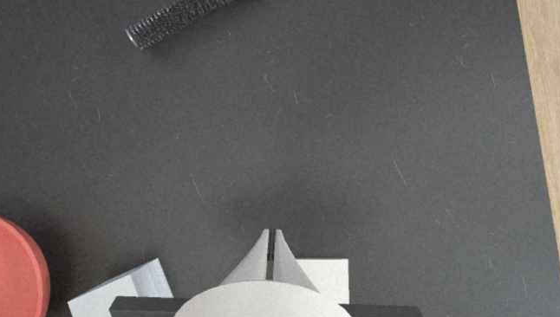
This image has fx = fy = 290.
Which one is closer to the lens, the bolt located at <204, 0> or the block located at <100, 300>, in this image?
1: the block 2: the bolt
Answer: 1
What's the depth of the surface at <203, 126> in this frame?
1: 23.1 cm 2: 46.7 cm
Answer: 1
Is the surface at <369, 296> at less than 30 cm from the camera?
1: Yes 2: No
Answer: 1
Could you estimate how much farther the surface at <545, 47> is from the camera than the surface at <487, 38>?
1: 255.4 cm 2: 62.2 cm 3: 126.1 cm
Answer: 2
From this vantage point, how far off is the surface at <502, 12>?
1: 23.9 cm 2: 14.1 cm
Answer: 1
